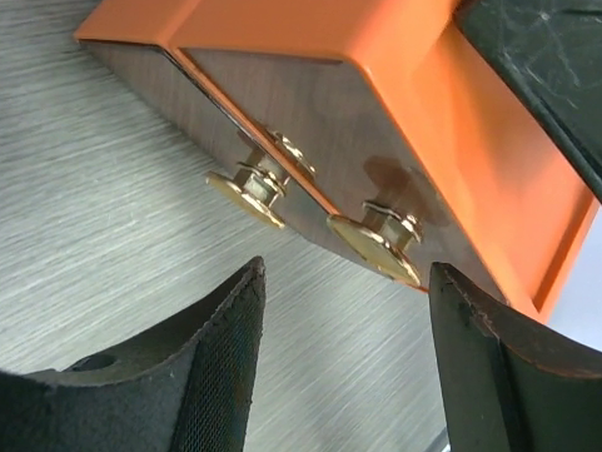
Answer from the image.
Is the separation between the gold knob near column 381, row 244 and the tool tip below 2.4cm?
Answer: Yes
